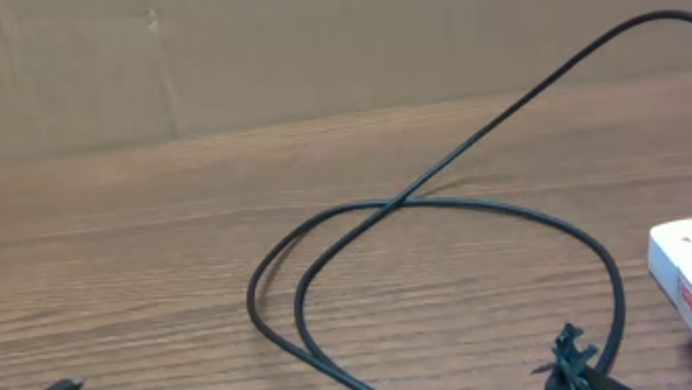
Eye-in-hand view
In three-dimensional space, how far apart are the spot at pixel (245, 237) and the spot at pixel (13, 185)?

Approx. 27.3 centimeters

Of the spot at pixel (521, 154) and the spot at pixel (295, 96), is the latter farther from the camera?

Yes

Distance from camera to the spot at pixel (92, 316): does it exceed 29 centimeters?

Yes

